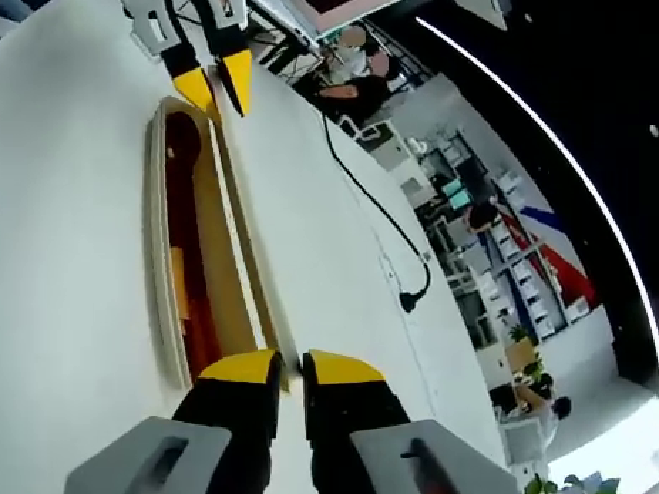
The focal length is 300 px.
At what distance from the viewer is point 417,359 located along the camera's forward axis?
0.44 m

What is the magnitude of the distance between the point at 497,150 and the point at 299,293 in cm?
560.4

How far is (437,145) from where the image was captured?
5.13 m

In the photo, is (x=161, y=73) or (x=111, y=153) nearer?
(x=111, y=153)

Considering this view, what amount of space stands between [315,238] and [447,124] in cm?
569.5

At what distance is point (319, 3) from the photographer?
0.54 metres

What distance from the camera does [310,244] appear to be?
337 millimetres

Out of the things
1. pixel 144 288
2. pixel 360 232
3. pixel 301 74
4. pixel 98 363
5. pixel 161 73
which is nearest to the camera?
pixel 98 363

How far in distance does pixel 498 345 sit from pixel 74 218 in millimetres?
2849

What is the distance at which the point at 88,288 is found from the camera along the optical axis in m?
0.12

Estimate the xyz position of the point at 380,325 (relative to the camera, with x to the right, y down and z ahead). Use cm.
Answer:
(6.8, 10.3, 38.3)

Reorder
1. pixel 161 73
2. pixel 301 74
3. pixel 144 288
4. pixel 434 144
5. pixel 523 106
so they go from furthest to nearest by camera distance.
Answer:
pixel 434 144, pixel 523 106, pixel 301 74, pixel 161 73, pixel 144 288

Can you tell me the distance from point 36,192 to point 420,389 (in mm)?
479

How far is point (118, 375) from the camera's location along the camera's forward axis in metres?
0.11

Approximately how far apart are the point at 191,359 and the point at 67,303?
0.07 metres

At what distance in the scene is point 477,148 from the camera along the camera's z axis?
479.1 centimetres

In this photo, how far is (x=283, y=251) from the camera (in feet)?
0.94

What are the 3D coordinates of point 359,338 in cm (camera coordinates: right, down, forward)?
(3.4, 10.1, 32.2)

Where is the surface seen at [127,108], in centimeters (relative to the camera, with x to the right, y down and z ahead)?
(-16.6, -11.2, 18.8)

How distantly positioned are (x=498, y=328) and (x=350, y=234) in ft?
9.02

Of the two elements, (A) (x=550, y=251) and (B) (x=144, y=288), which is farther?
(A) (x=550, y=251)

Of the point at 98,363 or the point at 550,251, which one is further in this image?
the point at 550,251

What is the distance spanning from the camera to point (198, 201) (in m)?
0.20
